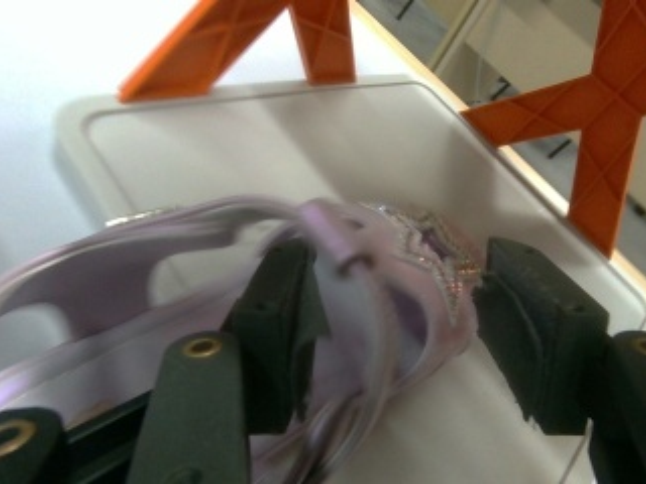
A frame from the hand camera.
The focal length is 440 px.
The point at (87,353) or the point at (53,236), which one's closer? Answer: the point at (87,353)
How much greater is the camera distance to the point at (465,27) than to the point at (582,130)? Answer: about 56.7 in
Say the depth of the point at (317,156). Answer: about 8.9 in
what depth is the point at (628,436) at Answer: about 2.3 in
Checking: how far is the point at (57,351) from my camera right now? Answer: about 4.4 in
